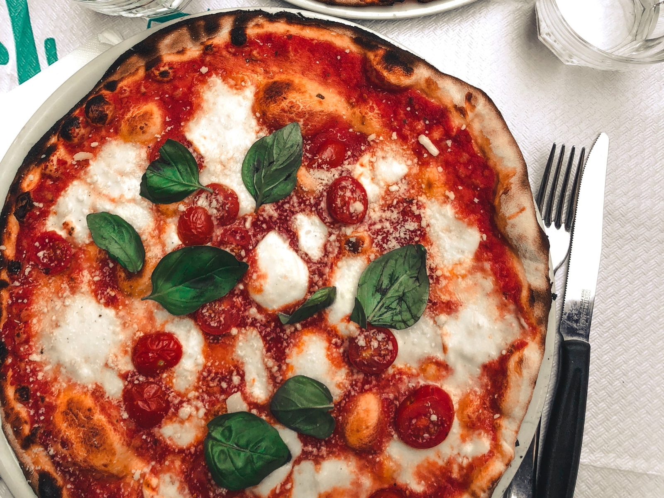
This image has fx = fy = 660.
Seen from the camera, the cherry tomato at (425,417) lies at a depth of 34.1 centimetres.
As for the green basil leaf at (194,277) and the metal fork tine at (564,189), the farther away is the metal fork tine.
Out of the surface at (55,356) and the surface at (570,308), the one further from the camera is the surface at (570,308).
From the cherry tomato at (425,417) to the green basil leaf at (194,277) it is 13.7 centimetres.
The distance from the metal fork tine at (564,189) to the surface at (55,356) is 31.0 centimetres.
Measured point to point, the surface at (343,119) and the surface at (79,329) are 18.1 centimetres apart.
